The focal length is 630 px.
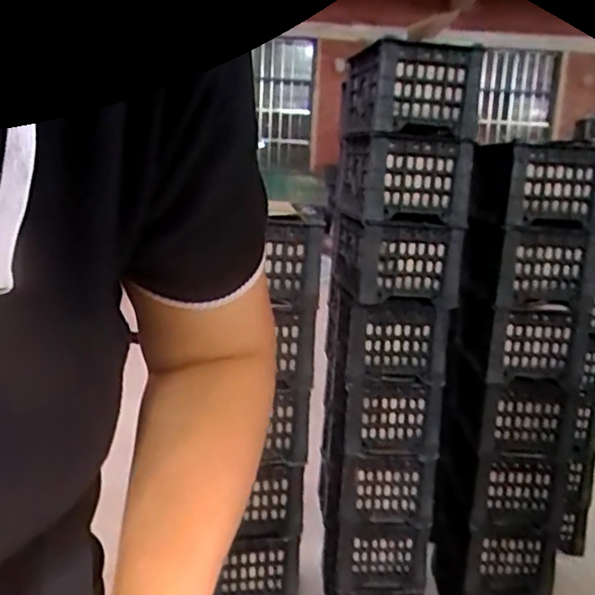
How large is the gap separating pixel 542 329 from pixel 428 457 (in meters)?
0.349

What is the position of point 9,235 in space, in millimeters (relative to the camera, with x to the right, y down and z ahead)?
(-91, -20, 201)

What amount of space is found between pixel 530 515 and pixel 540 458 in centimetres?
13.7

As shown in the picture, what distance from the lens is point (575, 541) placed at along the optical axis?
1.822 m

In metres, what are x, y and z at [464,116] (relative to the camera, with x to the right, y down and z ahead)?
(0.301, -0.327, 1.137)

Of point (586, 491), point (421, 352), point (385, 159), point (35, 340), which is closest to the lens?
point (35, 340)

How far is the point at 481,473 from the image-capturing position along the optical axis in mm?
1372

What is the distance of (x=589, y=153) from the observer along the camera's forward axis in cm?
120.7

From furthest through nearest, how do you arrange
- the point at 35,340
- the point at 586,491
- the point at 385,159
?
the point at 586,491 > the point at 385,159 > the point at 35,340

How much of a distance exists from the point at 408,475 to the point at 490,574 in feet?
1.059

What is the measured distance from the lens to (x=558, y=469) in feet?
4.600

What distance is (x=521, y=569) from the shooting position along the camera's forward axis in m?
1.400

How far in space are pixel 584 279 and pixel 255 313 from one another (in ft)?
3.717

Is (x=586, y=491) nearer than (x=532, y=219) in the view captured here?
No

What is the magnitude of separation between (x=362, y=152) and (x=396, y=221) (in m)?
0.151

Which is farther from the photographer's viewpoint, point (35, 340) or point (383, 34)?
point (383, 34)

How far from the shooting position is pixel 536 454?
4.387ft

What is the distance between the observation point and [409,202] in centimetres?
119.6

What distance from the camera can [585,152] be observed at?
1215mm

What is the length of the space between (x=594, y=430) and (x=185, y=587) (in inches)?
67.37

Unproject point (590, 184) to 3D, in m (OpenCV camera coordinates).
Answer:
(0.544, -0.210, 1.171)

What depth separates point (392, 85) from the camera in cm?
110.5

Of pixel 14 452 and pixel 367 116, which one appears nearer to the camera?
pixel 14 452
